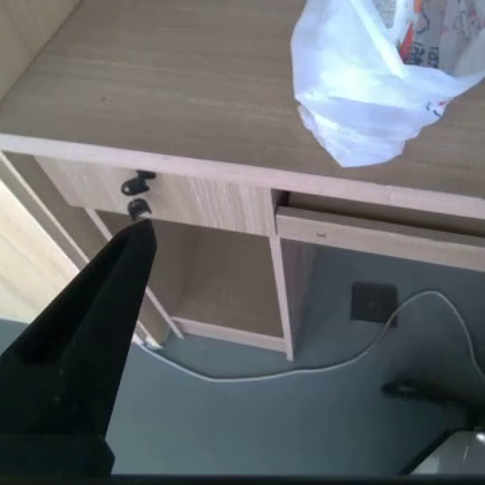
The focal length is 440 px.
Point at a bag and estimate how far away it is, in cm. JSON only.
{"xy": [391, 54], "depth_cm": 32.8}
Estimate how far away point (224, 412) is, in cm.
102.2
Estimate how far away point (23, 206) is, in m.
0.59
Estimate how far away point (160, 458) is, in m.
0.98
